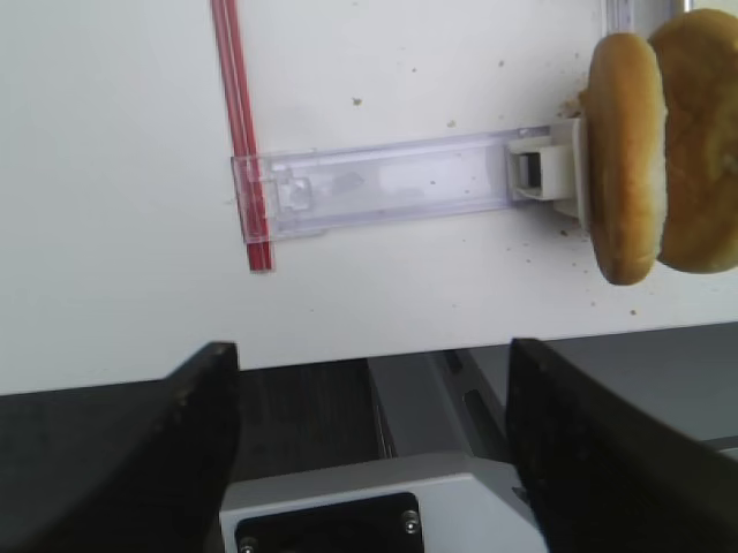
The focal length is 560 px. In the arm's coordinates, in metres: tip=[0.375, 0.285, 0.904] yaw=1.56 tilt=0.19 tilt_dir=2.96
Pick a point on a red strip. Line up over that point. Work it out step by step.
Red strip: pixel (247, 146)
Spot straight below the gripper: (359, 252)
Gap right in the image: about -0.050 m
Gap up in the image: about 0.048 m
Image right, in the arm's axes = (cos(yaw), sin(yaw)) = (cos(1.56), sin(1.56)) = (0.011, 1.000)
Image up, in the arm's axes = (-sin(yaw), cos(yaw)) = (-1.000, 0.011)
Move = gap right * image right + gap up * image up = -0.050 * (0.011, 1.000) + 0.048 * (-1.000, 0.011) = (-0.049, -0.049) m
Target = tip + move = (0.375, 0.285) + (-0.049, -0.049) = (0.326, 0.236) m
Length of the move = sqrt((-0.049)^2 + (-0.049)^2) = 0.069 m
Already lined up (within 0.02 m)? 0.069 >= 0.02, so no
